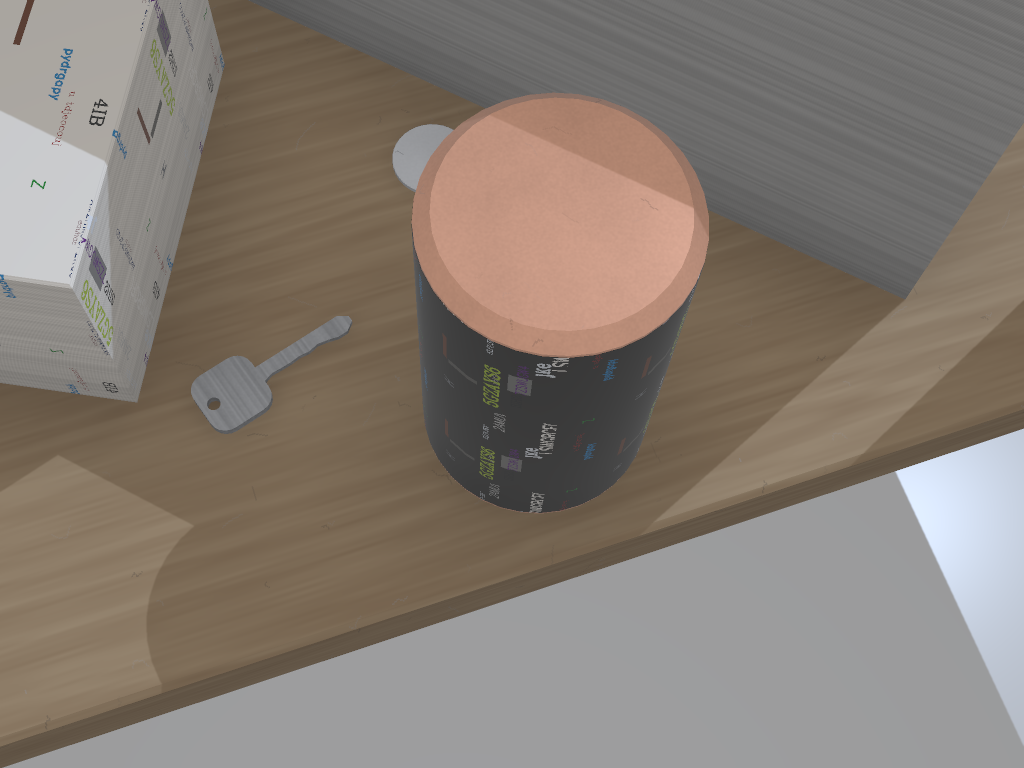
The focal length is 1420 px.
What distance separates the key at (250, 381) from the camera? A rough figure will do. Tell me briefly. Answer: 422 mm from the camera.
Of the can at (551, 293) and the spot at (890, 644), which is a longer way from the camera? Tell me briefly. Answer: The spot at (890, 644).
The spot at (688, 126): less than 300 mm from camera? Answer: no
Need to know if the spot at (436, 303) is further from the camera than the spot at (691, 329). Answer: no
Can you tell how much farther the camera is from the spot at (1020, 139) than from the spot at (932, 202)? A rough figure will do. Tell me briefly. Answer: Around 72 mm, I think.
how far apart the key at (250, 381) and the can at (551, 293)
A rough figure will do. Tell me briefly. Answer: I'd say 147 mm.
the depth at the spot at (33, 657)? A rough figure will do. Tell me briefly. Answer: Roughly 392 mm from the viewpoint.
